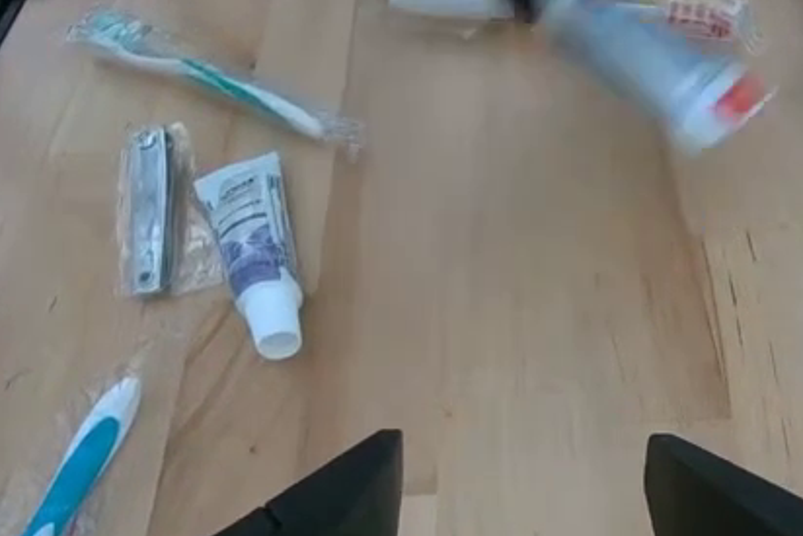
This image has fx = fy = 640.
Should a centred tool travel away from or towards the right side of the frame to grab the tube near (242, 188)? Format: JSON Answer: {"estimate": "away from"}
If you kept only the pixel columns with index above width / 2, would the tube still be visible? Format: JSON Answer: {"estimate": "no"}
